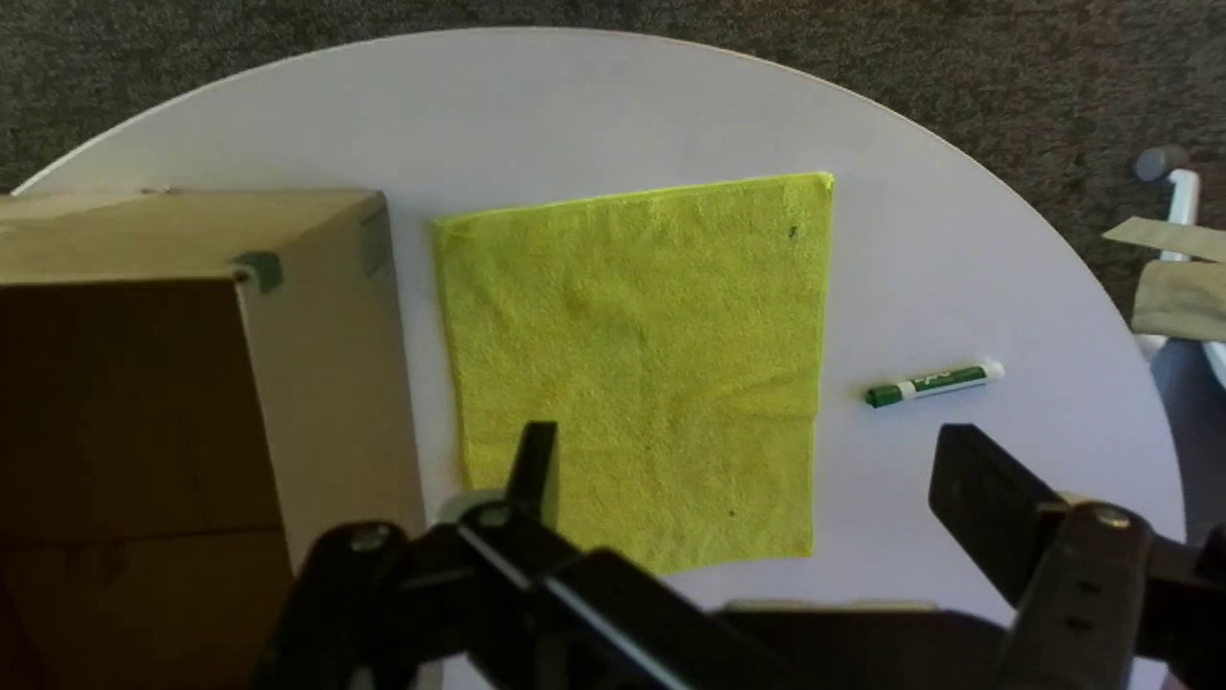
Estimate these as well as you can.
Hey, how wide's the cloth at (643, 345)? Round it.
Looks like 32 centimetres.

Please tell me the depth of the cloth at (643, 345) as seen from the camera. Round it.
59 centimetres or so.

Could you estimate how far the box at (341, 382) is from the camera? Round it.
Depth: 40 centimetres.

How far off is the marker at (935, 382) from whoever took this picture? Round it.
That's 62 centimetres.

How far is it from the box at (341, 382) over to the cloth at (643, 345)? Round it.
Around 26 centimetres, point to point.

